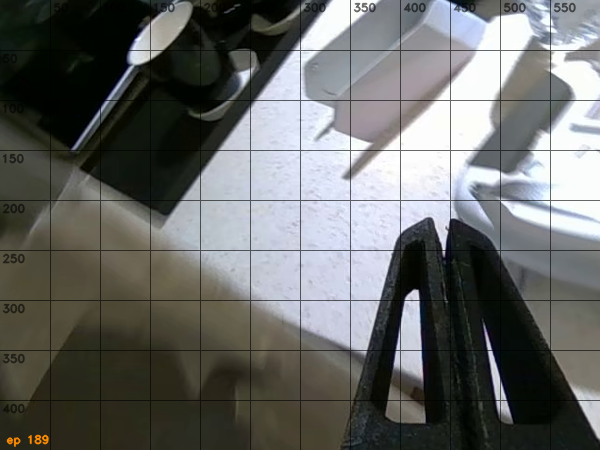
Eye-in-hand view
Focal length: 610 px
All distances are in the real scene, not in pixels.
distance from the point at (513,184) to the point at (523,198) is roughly 2 cm
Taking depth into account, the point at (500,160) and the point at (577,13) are 15 cm apart.
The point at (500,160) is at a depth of 37 cm.
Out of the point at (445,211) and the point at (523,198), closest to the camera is the point at (523,198).
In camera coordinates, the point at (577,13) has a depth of 43 cm.
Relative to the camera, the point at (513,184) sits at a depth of 35 cm.
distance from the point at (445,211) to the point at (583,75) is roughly 14 cm
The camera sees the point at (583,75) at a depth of 40 cm.
